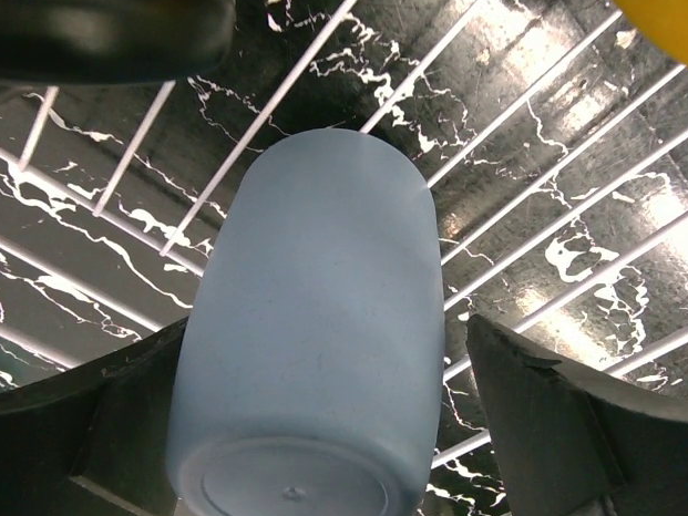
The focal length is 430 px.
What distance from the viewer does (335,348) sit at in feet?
0.272

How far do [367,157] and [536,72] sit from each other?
0.078 meters

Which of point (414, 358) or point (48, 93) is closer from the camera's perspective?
point (414, 358)

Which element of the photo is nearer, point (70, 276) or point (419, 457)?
point (419, 457)

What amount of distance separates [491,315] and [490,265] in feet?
0.107

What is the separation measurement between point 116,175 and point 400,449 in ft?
0.557

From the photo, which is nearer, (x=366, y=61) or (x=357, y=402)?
(x=357, y=402)

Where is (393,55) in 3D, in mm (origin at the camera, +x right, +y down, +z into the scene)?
(18, -73, 156)

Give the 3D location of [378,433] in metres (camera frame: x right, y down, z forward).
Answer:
(0.006, 0.032, 0.077)

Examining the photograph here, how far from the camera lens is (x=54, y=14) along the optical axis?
6.6 cm

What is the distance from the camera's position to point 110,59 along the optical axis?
0.072m

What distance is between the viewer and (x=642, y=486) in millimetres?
62

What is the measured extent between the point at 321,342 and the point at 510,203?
136 millimetres

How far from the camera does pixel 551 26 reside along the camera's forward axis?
14.9cm

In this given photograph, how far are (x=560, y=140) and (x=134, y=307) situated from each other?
0.220 m

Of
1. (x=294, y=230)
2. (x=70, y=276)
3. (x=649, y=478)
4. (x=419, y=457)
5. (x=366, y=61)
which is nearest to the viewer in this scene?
(x=649, y=478)

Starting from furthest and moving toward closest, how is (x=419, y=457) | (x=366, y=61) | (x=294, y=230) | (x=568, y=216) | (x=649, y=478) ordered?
(x=568, y=216)
(x=366, y=61)
(x=294, y=230)
(x=419, y=457)
(x=649, y=478)

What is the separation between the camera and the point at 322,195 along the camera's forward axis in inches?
4.48

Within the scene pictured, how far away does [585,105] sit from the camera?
163 millimetres

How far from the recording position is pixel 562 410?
84 millimetres

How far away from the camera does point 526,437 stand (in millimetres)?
100

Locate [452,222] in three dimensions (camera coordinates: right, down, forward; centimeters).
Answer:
(4.9, -1.6, 19.4)

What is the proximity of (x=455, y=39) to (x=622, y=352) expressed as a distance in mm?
194
